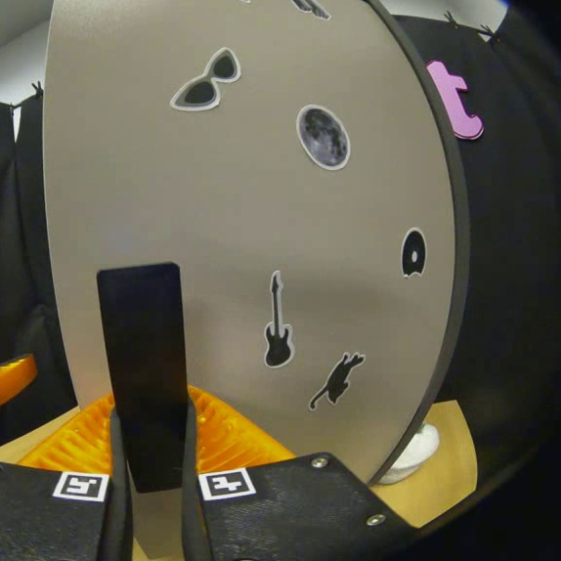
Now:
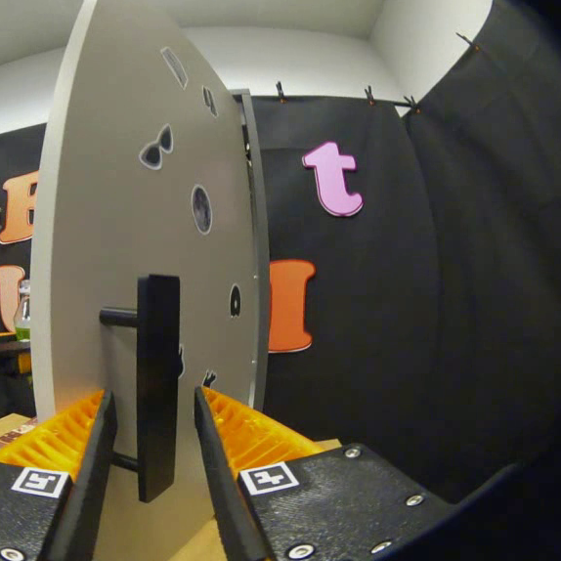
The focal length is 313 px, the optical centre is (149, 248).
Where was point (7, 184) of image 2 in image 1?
hidden
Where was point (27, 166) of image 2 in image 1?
hidden
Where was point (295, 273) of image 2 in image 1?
hidden
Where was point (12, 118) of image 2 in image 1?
hidden
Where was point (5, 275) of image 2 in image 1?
hidden
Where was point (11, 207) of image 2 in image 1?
hidden
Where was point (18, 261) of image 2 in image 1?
hidden
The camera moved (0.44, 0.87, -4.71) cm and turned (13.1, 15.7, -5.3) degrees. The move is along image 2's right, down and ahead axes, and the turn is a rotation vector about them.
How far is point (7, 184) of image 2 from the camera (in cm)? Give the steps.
In image 1: hidden, so can't triangulate
Depth by eye ≈ 88.1 cm
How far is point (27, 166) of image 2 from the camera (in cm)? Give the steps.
In image 1: hidden, so can't triangulate
Depth by eye ≈ 89.4 cm
